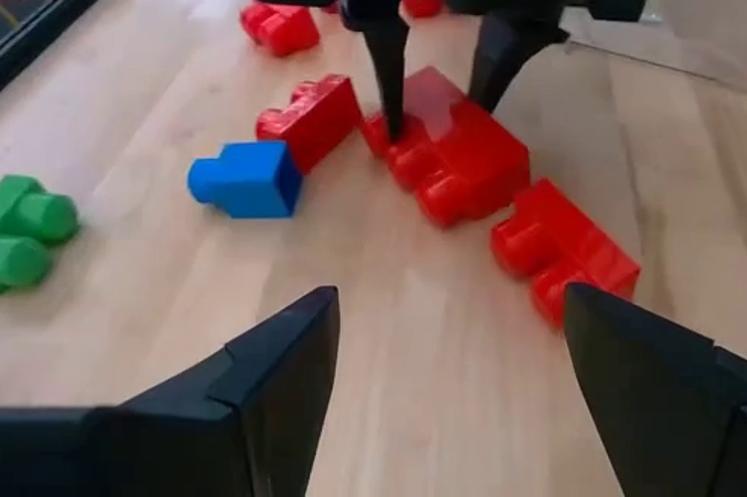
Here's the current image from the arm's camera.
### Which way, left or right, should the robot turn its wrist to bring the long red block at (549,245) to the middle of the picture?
right

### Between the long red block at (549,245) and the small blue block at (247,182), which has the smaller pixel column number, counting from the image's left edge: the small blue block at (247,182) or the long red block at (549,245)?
the small blue block

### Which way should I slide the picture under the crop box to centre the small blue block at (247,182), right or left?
right

